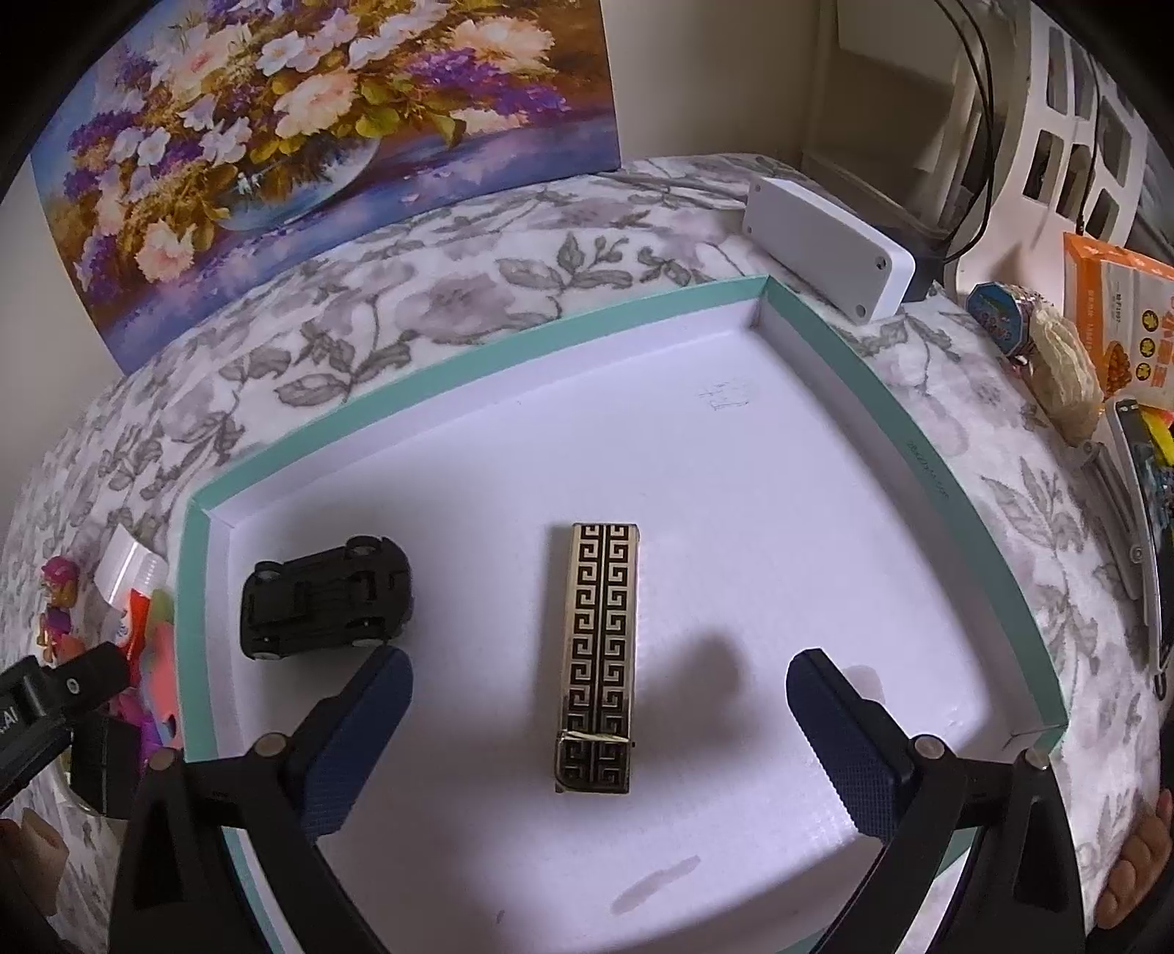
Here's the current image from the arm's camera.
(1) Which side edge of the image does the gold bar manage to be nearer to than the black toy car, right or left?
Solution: right
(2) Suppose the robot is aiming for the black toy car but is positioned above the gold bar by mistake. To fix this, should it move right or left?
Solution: left
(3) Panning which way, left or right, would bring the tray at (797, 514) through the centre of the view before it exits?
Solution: right
